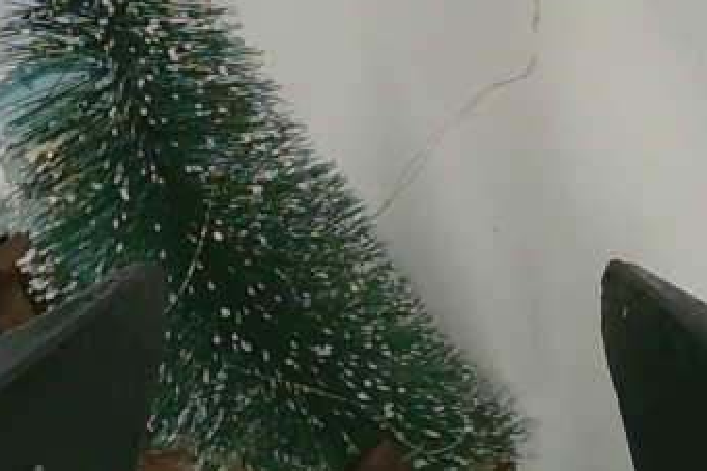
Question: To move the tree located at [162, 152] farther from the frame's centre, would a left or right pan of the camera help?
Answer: right

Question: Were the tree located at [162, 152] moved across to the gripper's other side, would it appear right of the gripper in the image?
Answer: yes

